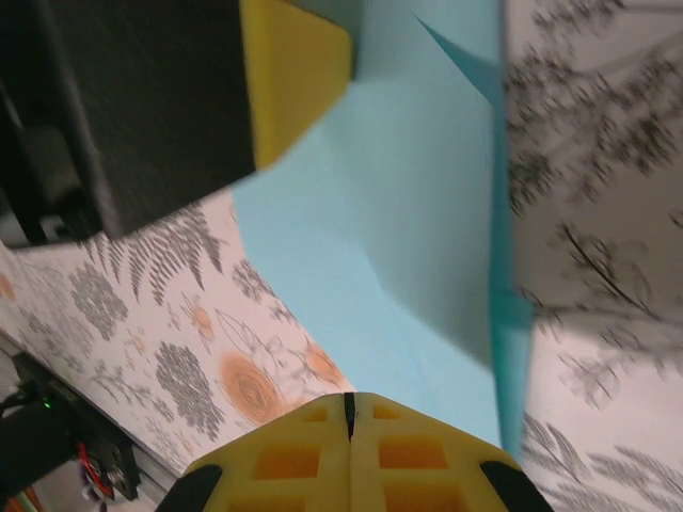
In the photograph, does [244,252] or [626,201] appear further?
[244,252]

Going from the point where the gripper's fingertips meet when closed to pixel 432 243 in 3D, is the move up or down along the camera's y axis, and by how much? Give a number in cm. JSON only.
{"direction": "up", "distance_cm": 3.9}

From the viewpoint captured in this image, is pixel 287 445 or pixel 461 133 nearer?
pixel 287 445

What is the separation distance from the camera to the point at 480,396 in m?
0.124

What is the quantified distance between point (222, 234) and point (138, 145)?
9.2 centimetres

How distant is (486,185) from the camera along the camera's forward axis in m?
0.103

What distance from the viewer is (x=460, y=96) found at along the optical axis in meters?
0.099

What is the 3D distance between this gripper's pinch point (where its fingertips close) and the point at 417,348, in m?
0.045

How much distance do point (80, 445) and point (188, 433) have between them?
18.0 cm

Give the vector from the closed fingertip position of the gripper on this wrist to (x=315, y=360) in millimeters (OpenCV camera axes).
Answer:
(-13, 5, 69)

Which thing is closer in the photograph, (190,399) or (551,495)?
(551,495)

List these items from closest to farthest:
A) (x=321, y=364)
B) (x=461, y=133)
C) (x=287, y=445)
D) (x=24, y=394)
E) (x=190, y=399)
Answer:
(x=287, y=445), (x=461, y=133), (x=321, y=364), (x=190, y=399), (x=24, y=394)

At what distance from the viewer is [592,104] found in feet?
0.277

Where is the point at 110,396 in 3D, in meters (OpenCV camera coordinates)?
(-0.179, 0.108, 0.316)

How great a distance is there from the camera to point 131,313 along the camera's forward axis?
0.243 metres

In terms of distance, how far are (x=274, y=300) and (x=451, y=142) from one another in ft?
0.305

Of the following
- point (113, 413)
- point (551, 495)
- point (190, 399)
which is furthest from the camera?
point (113, 413)

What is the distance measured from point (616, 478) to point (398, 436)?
78 millimetres

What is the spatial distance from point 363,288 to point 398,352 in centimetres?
2.4

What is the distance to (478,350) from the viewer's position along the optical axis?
119 millimetres

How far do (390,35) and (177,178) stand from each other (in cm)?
6.3

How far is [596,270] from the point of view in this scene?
95 millimetres

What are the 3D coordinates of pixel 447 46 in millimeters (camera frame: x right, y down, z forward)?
(24, -49, 96)

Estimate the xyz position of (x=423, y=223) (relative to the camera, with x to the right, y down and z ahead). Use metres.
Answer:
(0.022, -0.009, 0.116)

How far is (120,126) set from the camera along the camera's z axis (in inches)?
2.97

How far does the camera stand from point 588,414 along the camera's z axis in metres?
0.107

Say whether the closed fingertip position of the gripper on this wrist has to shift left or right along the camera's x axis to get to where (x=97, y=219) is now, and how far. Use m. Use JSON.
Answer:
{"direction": "left", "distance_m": 0.053}
